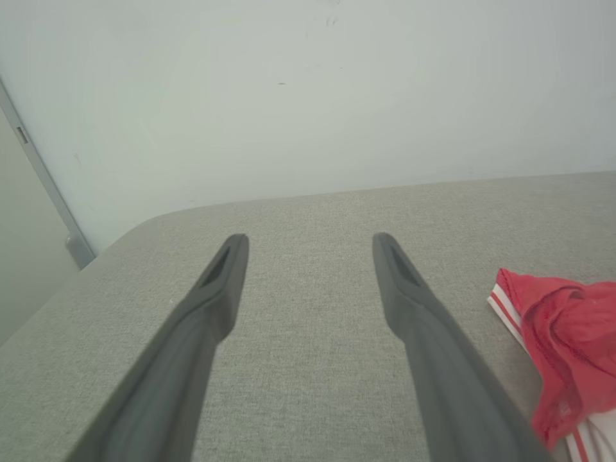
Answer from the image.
The depth of the surface at (x=162, y=171) is 76 cm.
The estimated depth of the surface at (x=399, y=48) from the camera is 56 cm.
Depth-wise, of the surface at (x=525, y=391) and the surface at (x=614, y=163), the nearer is the surface at (x=525, y=391).
Comparing the surface at (x=296, y=25) and the surface at (x=135, y=335), the smaller distance from the camera belongs to the surface at (x=135, y=335).
Judging by eye, the surface at (x=111, y=349) is 29 cm from the camera.
The surface at (x=296, y=25) lies at a distance from the surface at (x=525, y=391) of about 63 cm.
